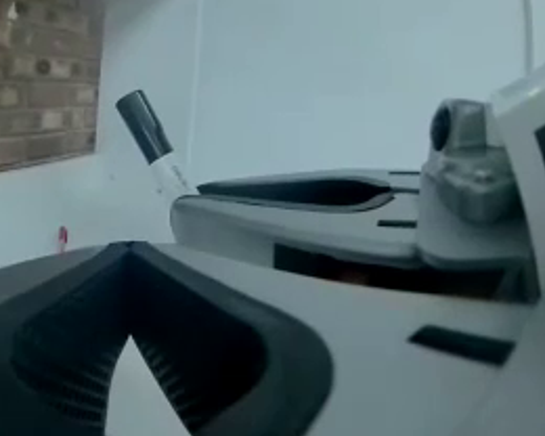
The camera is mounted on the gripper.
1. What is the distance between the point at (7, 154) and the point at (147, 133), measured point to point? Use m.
0.542m
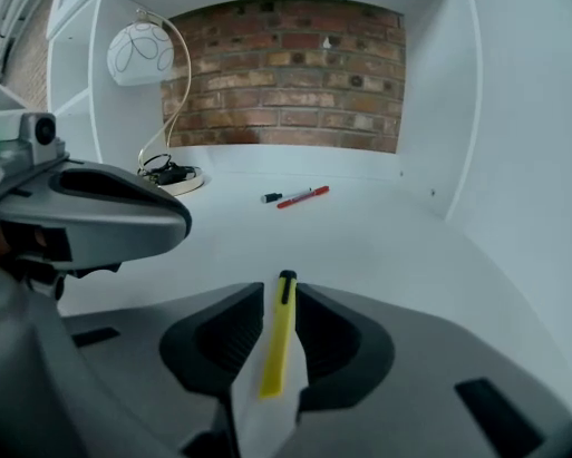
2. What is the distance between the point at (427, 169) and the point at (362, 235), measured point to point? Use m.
0.255m
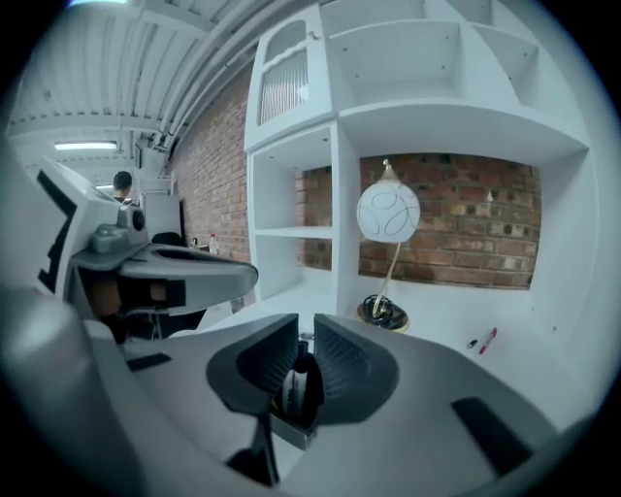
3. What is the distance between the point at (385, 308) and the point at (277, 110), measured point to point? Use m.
0.618m
